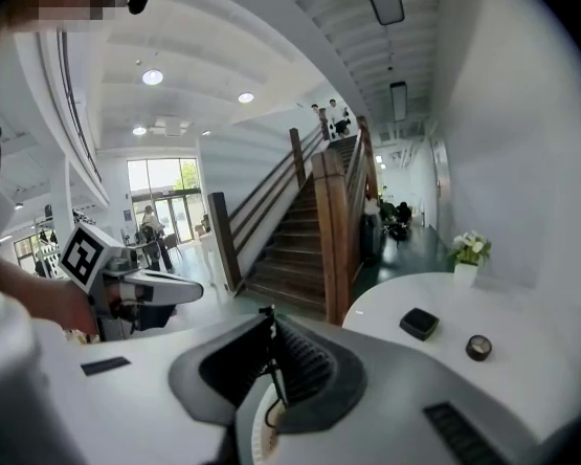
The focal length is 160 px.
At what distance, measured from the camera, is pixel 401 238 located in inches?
122.95

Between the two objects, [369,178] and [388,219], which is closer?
[369,178]

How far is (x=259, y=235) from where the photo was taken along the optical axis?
7.459 feet

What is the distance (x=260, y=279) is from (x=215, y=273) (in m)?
0.858

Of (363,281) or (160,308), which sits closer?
(160,308)

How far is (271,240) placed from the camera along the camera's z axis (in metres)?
2.406

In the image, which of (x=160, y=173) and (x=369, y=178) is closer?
(x=369, y=178)

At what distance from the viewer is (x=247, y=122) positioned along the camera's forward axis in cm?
213.0

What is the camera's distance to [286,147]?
292.4cm

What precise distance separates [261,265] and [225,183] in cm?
117.7

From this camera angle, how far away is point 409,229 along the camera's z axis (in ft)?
11.914

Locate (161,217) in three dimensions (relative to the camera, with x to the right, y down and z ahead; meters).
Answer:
(-4.976, -0.622, 4.959)

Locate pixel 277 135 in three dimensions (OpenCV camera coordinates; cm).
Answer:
(-21.0, -184.4, 272.4)

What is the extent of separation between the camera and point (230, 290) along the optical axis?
1.916m

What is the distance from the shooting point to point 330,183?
87.5cm

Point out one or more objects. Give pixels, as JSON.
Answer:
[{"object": "box", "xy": [420, 323]}]

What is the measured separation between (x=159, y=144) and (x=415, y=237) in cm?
852.0

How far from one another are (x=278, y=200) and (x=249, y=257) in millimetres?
1096
